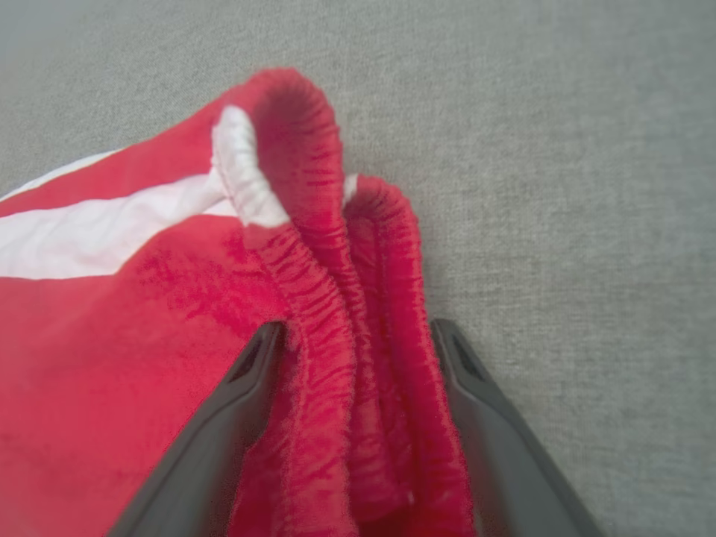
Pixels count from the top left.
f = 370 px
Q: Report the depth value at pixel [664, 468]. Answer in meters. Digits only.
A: 0.069
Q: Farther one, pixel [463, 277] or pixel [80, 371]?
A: pixel [80, 371]
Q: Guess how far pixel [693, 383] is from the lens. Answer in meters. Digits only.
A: 0.071
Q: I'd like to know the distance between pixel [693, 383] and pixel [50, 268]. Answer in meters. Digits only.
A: 0.209
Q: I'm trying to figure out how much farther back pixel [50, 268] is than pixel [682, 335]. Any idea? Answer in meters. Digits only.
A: 0.072
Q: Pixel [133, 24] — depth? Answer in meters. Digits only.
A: 0.214
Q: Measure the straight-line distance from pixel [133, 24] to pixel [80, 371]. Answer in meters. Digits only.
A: 0.200
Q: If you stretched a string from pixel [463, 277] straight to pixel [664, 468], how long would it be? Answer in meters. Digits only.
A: 0.057
